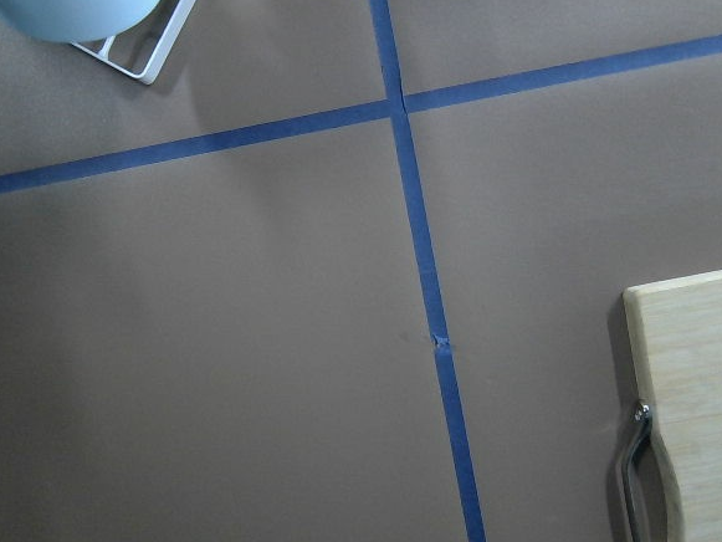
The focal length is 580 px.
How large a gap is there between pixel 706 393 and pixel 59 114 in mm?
378

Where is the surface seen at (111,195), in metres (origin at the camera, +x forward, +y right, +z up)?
(0.316, -0.138, 0.041)

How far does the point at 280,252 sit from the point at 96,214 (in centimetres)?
10.4

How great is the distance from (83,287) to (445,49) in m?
0.24

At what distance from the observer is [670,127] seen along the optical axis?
31.5 cm

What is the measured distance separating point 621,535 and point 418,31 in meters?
0.30

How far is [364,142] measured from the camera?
31.5cm

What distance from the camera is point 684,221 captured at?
317 mm

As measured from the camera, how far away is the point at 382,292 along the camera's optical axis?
31.9 centimetres

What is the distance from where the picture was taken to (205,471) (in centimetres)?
32.4

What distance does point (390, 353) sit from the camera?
32.1 centimetres

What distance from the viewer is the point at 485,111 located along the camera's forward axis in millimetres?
314

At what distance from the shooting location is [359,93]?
31.3cm

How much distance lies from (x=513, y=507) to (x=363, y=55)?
263 millimetres

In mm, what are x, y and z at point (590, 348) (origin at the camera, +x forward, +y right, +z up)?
(320, 126, -43)

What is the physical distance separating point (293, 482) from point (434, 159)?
19.6cm

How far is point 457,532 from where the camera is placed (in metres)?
0.33

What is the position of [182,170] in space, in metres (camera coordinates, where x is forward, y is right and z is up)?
(0.315, -0.098, 0.055)
